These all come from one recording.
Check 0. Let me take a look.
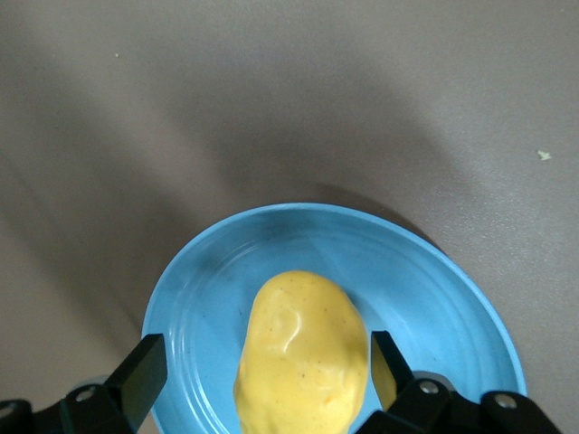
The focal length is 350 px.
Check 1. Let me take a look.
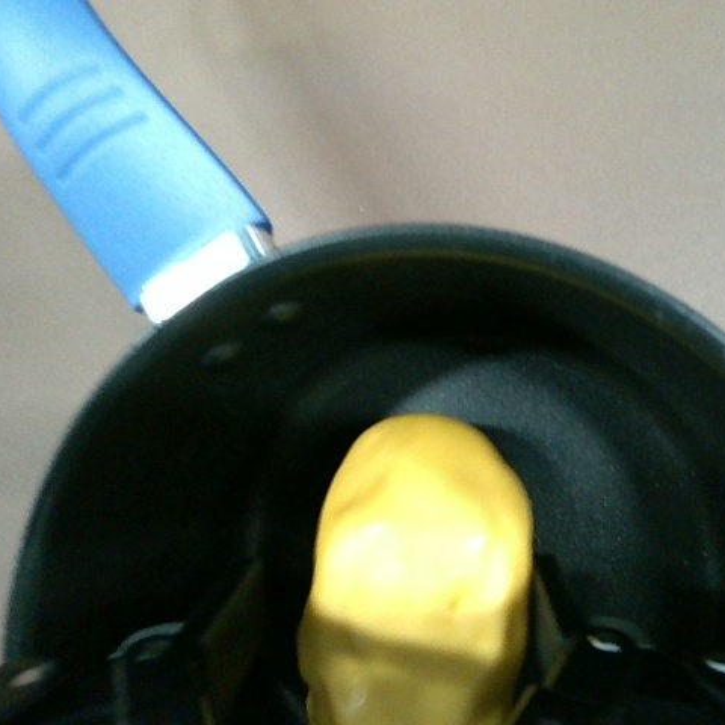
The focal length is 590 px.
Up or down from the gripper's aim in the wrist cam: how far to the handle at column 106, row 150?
Shift 10.8 cm up to line up.

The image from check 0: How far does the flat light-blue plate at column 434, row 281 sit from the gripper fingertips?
Estimated at 8.3 cm.

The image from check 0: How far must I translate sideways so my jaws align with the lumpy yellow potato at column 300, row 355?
1.4 cm right.

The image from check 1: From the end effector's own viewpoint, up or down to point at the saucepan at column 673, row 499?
Up, toward the saucepan at column 673, row 499.

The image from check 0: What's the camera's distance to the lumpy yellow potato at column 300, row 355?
I'd say 13.9 cm.

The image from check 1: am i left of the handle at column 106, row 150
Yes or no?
no

